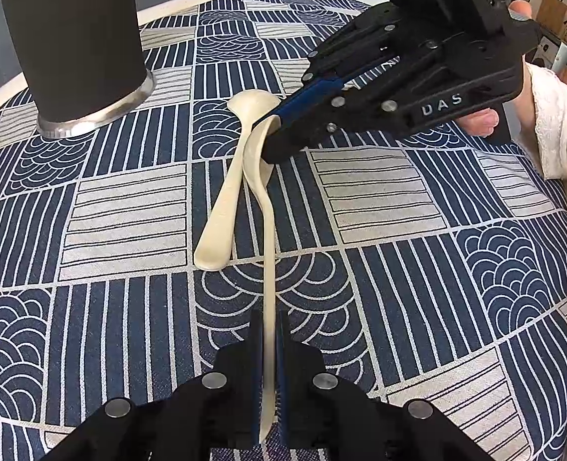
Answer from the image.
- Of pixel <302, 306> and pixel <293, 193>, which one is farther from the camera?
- pixel <293, 193>
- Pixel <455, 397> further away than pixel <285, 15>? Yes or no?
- no
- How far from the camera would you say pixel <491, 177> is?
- 20.9 centimeters
